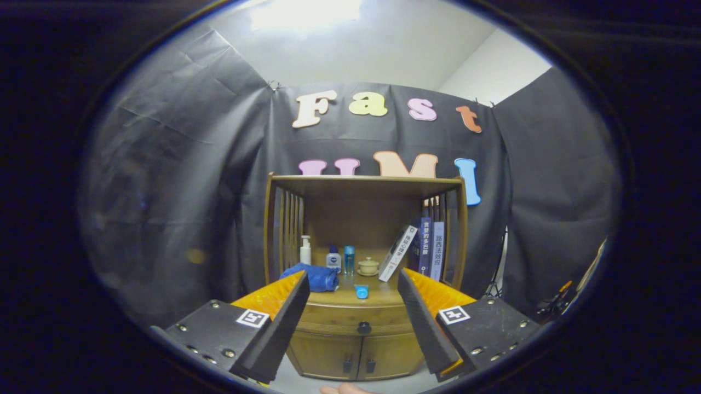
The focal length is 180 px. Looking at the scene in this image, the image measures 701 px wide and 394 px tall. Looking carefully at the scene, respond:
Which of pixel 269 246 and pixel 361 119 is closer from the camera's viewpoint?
pixel 269 246

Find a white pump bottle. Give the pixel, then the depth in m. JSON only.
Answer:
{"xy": [304, 251], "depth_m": 0.668}

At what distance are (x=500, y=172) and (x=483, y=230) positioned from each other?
46.3 centimetres

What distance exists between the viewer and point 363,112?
0.999 metres

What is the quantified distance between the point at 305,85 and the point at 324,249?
1.349 meters

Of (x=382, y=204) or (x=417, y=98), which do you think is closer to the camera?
(x=382, y=204)

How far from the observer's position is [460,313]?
6.3 centimetres

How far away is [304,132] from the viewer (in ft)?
3.213

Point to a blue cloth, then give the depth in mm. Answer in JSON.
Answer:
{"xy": [315, 277], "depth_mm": 492}

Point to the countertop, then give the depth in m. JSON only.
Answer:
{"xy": [378, 298], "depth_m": 0.458}

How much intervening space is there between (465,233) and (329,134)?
0.905m

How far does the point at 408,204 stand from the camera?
0.796 meters

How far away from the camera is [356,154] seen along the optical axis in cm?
94.0

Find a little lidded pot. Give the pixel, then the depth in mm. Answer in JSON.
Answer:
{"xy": [368, 266], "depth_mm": 676}

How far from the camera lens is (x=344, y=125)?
38.63 inches

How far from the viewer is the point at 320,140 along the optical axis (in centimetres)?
96.5

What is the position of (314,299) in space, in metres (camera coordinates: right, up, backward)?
(-0.114, -0.311, -0.437)

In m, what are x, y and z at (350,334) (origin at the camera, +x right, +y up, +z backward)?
(-0.009, -0.421, -0.378)

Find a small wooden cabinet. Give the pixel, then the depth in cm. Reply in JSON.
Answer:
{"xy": [361, 333], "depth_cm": 37.8}

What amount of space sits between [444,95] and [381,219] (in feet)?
3.979

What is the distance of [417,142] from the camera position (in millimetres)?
935

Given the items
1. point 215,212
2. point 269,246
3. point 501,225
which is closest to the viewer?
point 269,246
